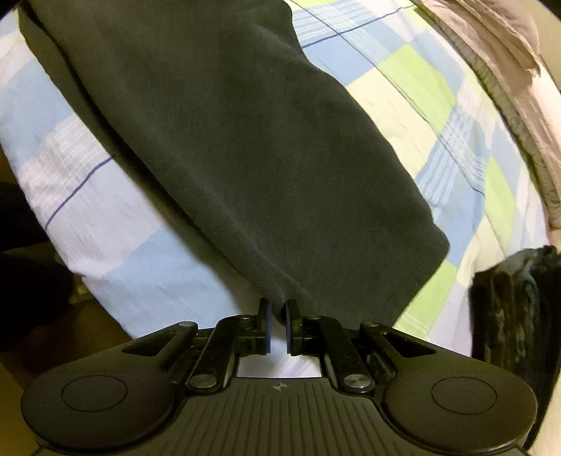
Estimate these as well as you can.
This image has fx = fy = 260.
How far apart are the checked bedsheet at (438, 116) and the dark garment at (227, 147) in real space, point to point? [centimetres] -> 36.6 cm.
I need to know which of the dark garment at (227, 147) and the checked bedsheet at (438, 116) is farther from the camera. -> The checked bedsheet.
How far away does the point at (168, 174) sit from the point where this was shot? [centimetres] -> 15.0 cm.
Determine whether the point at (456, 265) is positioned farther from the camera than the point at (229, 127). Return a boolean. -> True
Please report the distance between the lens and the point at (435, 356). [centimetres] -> 6.1 cm.
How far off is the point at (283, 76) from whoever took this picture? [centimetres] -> 18.6 cm.
